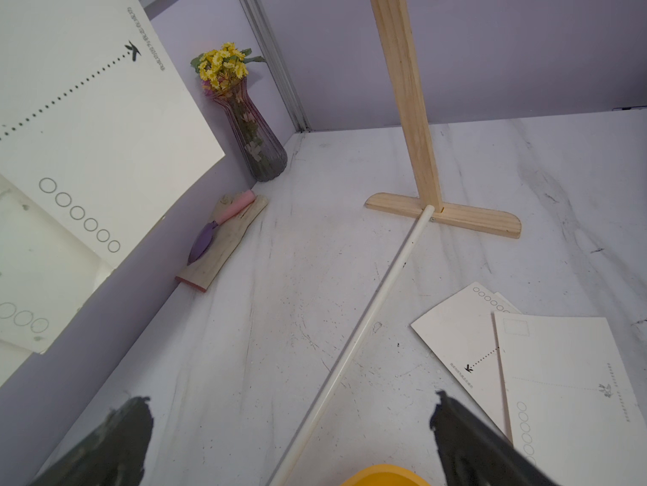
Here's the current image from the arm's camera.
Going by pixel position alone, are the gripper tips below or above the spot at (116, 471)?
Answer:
Above
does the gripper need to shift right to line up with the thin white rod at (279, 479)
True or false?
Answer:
False
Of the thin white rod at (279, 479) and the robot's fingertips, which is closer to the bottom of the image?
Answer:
The thin white rod at (279, 479)
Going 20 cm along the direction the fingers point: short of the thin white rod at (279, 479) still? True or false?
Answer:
False
